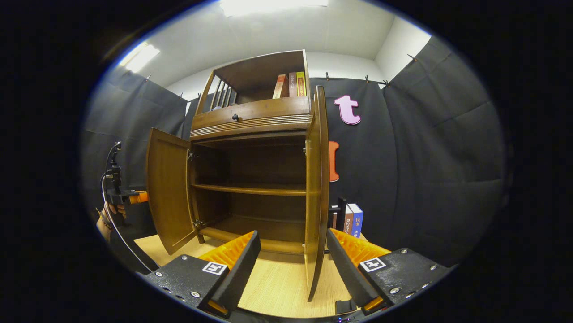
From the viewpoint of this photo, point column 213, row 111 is 47.6 centimetres away.
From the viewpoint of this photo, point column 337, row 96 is 87.2 centimetres away.
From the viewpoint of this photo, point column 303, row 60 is 51.0 centimetres away.
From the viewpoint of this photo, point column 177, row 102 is 93.2 centimetres away.
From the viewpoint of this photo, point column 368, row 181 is 78.7 centimetres away.
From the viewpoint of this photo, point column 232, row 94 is 82.4 centimetres away.
